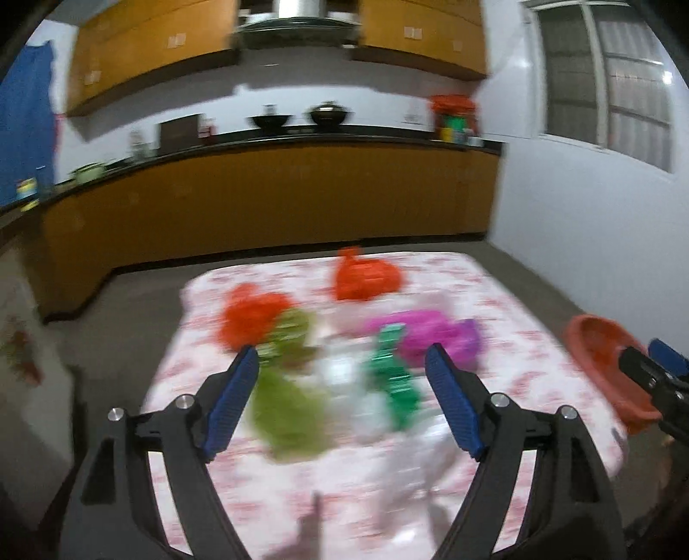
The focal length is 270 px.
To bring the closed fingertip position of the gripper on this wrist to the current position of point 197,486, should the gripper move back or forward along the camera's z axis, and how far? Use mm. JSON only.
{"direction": "back", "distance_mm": 91}

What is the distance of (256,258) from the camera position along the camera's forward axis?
66.40 inches

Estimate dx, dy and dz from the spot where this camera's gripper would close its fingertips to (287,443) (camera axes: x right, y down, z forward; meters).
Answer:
(-0.046, 0.103, 0.059)

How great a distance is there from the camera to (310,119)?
1579 mm

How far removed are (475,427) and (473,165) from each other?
2068 millimetres

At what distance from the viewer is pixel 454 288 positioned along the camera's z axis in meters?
0.437

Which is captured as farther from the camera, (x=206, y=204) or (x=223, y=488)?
(x=206, y=204)

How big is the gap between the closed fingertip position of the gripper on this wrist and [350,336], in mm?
204

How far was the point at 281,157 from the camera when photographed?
4.684 feet

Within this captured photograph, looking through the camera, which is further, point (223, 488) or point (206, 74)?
point (206, 74)

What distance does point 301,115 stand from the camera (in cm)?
176.7

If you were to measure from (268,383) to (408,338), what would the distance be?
14.7 cm

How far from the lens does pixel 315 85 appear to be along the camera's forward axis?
1.662 meters

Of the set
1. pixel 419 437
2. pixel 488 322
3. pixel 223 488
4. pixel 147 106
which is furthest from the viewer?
pixel 147 106

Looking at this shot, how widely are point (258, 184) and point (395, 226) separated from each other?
38.19 inches

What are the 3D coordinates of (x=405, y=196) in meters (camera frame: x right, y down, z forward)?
(0.425, -0.577, 1.710)

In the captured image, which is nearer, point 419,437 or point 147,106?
point 419,437

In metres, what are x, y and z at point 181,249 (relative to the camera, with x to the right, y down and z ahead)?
(-1.097, -0.214, 1.547)

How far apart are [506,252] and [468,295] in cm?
181.8

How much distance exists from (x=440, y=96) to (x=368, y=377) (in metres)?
2.450

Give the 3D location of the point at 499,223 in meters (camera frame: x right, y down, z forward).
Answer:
(1.283, -0.475, 1.867)

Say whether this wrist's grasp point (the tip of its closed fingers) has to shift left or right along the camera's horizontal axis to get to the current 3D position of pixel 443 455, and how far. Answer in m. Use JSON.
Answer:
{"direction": "right", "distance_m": 0.090}

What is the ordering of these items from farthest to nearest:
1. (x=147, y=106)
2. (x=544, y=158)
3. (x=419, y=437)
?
(x=147, y=106), (x=544, y=158), (x=419, y=437)

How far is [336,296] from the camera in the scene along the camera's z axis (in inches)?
14.74

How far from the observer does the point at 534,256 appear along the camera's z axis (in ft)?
5.048

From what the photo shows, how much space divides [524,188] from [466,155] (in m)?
0.503

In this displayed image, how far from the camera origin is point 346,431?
218mm
